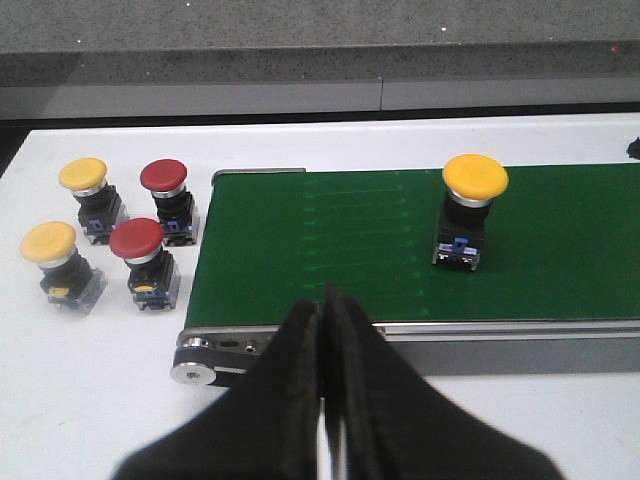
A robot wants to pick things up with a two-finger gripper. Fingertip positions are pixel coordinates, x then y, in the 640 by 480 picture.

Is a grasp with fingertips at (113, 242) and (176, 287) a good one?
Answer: Yes

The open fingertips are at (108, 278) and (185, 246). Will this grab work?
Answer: Yes

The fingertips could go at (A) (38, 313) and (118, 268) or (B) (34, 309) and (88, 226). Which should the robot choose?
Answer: B

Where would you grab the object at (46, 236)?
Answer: [[24, 287], [101, 245]]

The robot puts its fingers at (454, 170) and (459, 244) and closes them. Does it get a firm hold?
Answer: Yes

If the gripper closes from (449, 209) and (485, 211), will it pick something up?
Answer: No

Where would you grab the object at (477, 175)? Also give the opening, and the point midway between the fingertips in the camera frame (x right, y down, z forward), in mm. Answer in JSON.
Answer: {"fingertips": [[421, 207], [514, 214]], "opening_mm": 60, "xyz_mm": [98, -5, 328]}

